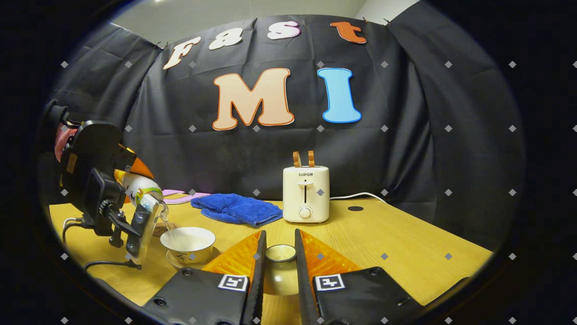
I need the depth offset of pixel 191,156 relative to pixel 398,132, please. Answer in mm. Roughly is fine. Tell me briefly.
Pixel 191,156 is 148 millimetres farther back.
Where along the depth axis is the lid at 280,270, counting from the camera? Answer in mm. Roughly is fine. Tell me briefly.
Somewhere near 91 millimetres.
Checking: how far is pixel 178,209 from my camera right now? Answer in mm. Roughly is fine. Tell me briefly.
Pixel 178,209 sits about 493 millimetres away.
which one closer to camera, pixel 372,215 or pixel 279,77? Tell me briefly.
Should be pixel 372,215.
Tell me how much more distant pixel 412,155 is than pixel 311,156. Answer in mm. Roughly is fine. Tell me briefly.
Close to 100 millimetres.
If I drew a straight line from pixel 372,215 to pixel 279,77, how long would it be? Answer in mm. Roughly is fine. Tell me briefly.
Estimated: 740 millimetres.
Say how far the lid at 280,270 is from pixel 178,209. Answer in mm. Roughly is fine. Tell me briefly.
It comes to 586 millimetres.
